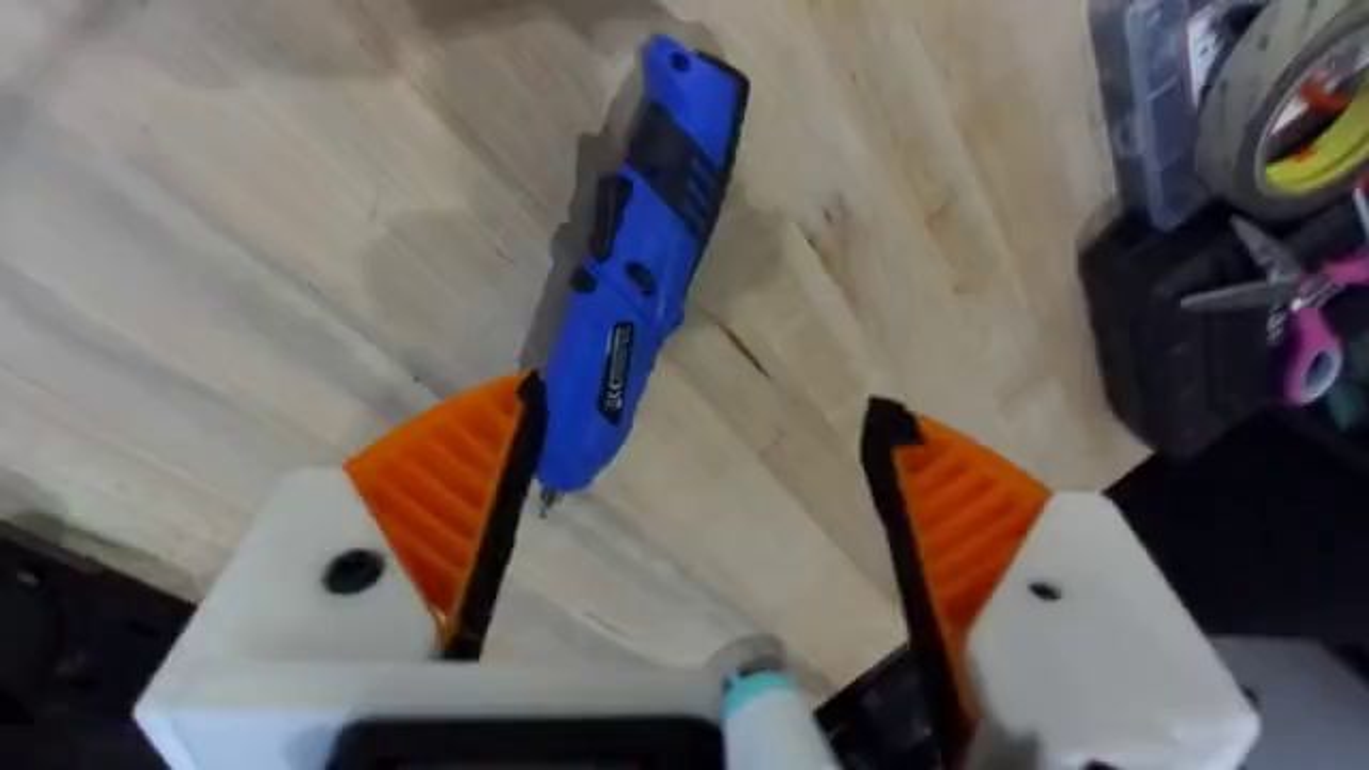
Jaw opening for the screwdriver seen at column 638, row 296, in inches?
about 1.8in
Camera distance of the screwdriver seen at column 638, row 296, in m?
about 0.320m
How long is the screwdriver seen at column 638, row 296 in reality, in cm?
about 19.9cm
